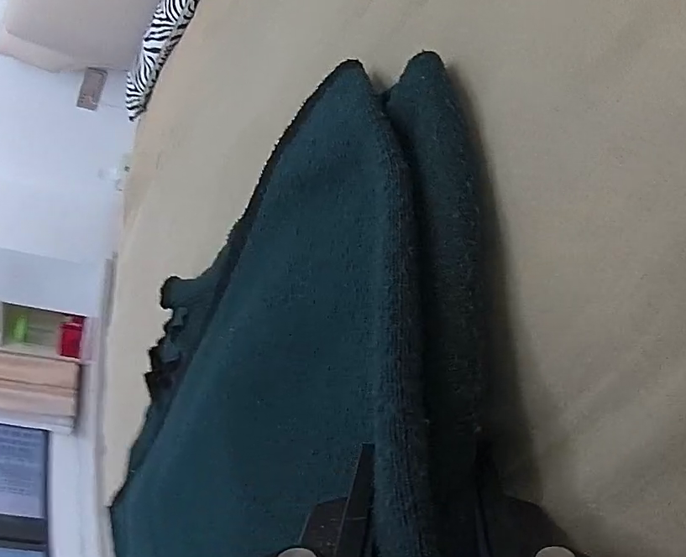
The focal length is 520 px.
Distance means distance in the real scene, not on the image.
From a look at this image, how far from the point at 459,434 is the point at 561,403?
24mm

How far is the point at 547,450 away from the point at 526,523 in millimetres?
24

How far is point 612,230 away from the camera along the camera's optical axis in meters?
0.104

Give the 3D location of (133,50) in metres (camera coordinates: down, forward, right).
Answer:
(-0.688, 1.379, -0.643)

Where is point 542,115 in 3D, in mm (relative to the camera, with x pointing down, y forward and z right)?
(-45, 129, 52)

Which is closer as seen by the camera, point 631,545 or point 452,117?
point 631,545

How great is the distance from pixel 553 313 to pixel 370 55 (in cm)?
16.1

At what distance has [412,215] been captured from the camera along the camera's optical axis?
141 millimetres

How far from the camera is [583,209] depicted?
11.2 cm

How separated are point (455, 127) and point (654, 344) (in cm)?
8.6

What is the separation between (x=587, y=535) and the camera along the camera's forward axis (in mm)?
89

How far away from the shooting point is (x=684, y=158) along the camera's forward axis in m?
0.091

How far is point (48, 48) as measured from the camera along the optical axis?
1.335 m

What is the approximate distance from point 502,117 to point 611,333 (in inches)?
2.90

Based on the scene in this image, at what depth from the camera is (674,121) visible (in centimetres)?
9.4

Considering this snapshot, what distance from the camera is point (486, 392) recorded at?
0.399 feet

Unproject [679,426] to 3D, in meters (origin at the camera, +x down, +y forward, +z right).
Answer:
(0.026, 0.079, 0.062)

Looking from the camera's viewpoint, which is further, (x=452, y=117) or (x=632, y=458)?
(x=452, y=117)

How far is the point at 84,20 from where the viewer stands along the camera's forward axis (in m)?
1.272
